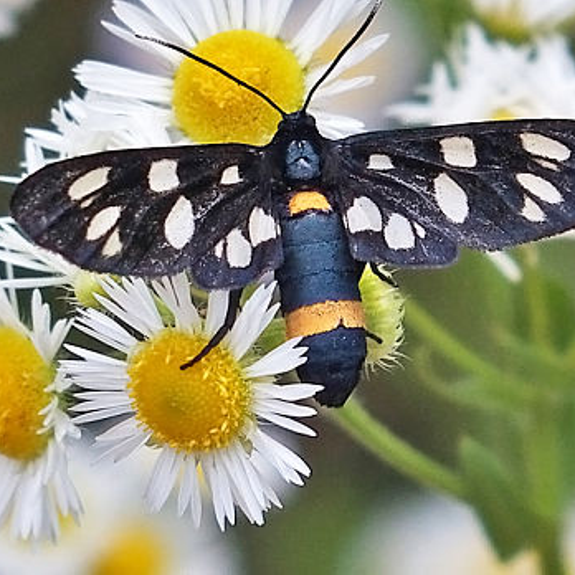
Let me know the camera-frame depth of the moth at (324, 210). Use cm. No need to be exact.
13 centimetres

